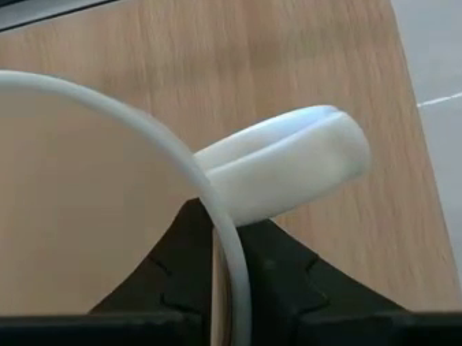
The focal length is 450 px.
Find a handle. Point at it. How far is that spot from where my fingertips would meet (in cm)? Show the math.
Where the fingertips would meet: pixel (230, 220), depth ≈ 10.9 cm
Handle: pixel (284, 160), depth ≈ 9.8 cm
Ahead = object depth − fingertip depth = 9.8 − 10.9 = -1.1 cm
Right of the fingertips ≈ 1.1 cm
Down from the fingertips ≈ -1.5 cm
Total distance = √(ahead² + right² + down²) = √((-1.1)² + 1.1² + (-1.5)²) = 2.2 cm
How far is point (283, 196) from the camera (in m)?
0.097
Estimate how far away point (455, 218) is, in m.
0.309
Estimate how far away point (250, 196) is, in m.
0.097
